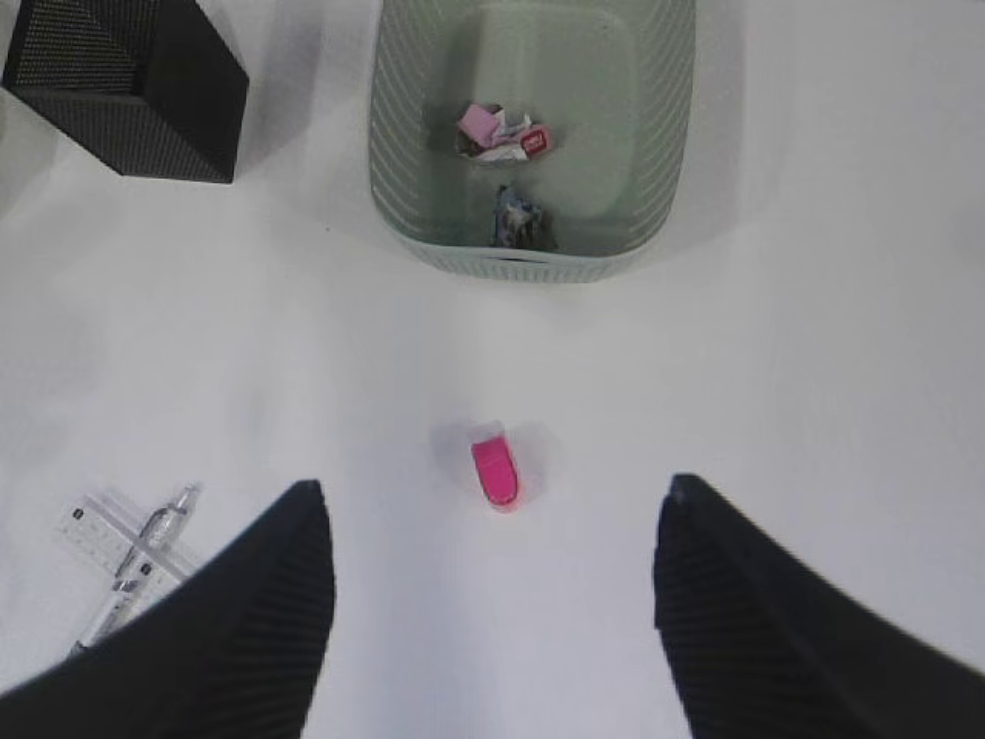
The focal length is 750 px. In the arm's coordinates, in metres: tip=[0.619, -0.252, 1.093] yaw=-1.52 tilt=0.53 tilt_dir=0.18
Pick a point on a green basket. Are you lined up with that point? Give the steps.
Green basket: pixel (601, 70)
Going straight down, the gripper lands at: (517, 437)
Offset right in the image ≈ 0.052 m
Offset up in the image ≈ 0.224 m
Image right, in the arm's axes = (cos(yaw), sin(yaw)) = (cos(-1.52), sin(-1.52)) = (0.051, -0.999)
Image up, in the arm's axes = (-sin(yaw), cos(yaw)) = (0.999, 0.051)
Move = offset right × image right + offset up × image up = 0.052 × (0.051, -0.999) + 0.224 × (0.999, 0.051) = (0.226, -0.041) m
Target = tip + move = (0.619, -0.252) + (0.226, -0.041) = (0.845, -0.293) m
Distance to move = √(0.226² + (-0.041)²) = 0.230 m
Lined up (within 0.02 m)? 0.230 ≥ 0.02, so no
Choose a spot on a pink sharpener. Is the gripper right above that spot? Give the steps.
Pink sharpener: pixel (494, 461)
Going straight down, the gripper lands at: (517, 437)
Offset right in the image ≈ -0.012 m
Offset up in the image ≈ -0.010 m
Image right, in the arm's axes = (cos(yaw), sin(yaw)) = (cos(-1.52), sin(-1.52)) = (0.051, -0.999)
Image up, in the arm's axes = (-sin(yaw), cos(yaw)) = (0.999, 0.051)
Move = offset right × image right + offset up × image up = -0.012 × (0.051, -0.999) + (-0.010) × (0.999, 0.051) = (-0.011, 0.011) m
Target = tip + move = (0.619, -0.252) + (-0.011, 0.011) = (0.608, -0.241) m
Distance to move = √((-0.011)² + 0.011²) = 0.016 m
Lined up (within 0.02 m)? 0.016 < 0.02, so yes
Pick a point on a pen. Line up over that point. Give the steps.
Pen: pixel (162, 530)
Going straight down, the gripper lands at: (517, 437)
Offset right in the image ≈ -0.196 m
Offset up in the image ≈ -0.048 m
Image right, in the arm's axes = (cos(yaw), sin(yaw)) = (cos(-1.52), sin(-1.52)) = (0.051, -0.999)
Image up, in the arm's axes = (-sin(yaw), cos(yaw)) = (0.999, 0.051)
Move = offset right × image right + offset up × image up = -0.196 × (0.051, -0.999) + (-0.048) × (0.999, 0.051) = (-0.058, 0.193) m
Target = tip + move = (0.619, -0.252) + (-0.058, 0.193) = (0.561, -0.059) m
Distance to move = √((-0.058)² + 0.193²) = 0.202 m
Lined up already (within 0.02 m)? 0.202 ≥ 0.02, so no
